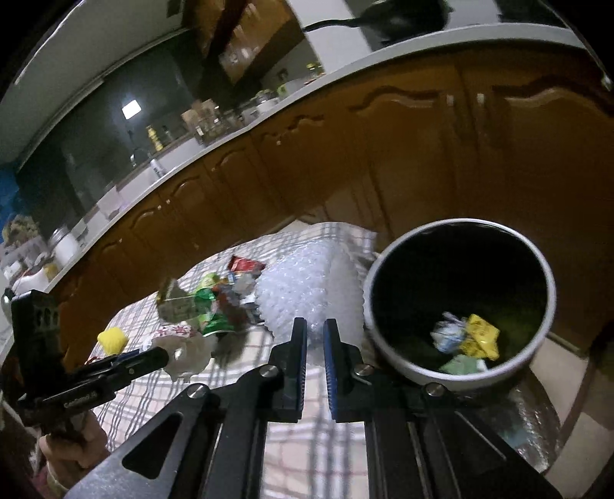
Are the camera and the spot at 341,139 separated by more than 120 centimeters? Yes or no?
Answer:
no
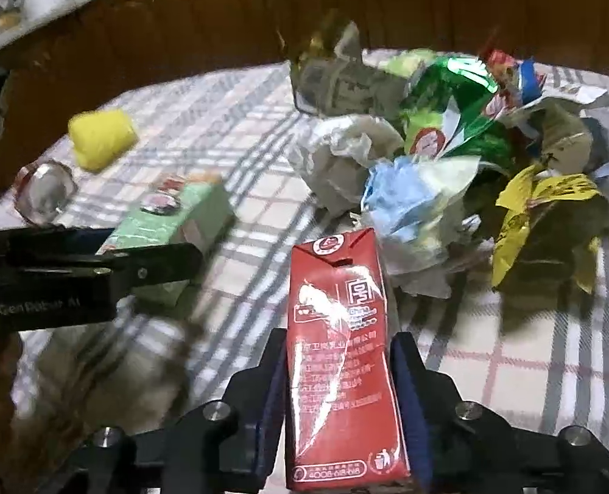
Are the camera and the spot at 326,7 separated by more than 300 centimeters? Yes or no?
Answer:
no
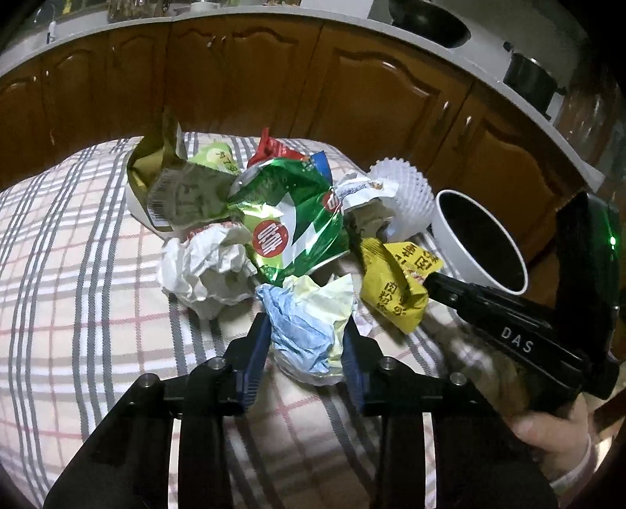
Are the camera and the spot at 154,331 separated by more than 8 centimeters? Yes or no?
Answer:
yes
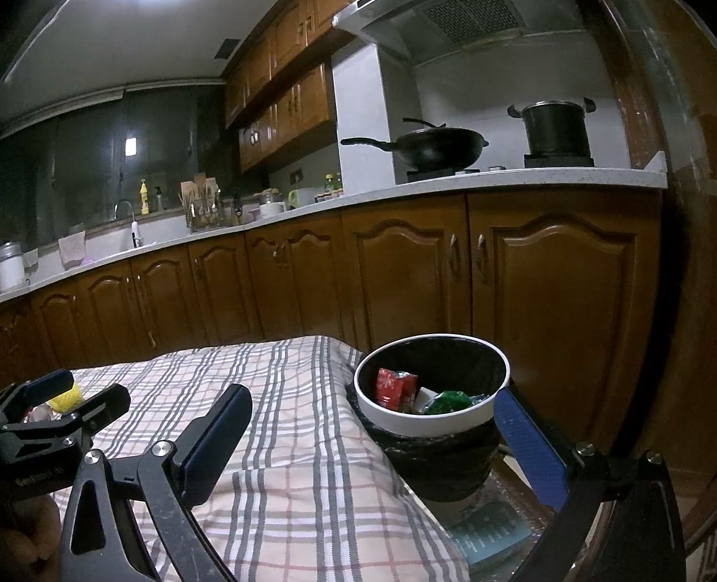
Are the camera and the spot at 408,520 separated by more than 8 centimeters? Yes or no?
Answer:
yes
